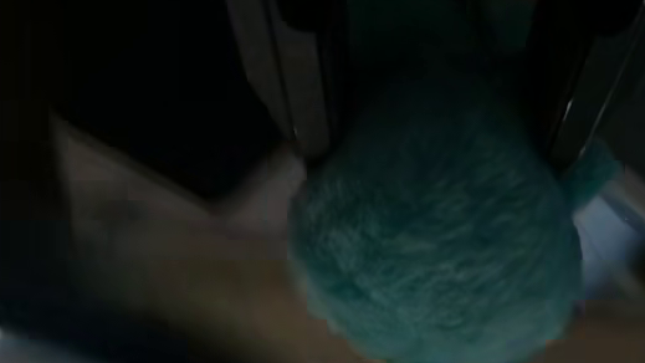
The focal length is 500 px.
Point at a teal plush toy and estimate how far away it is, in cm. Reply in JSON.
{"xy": [434, 243], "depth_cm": 7.5}
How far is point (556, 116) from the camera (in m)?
0.077
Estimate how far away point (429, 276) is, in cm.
7.7
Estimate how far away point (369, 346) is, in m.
0.093
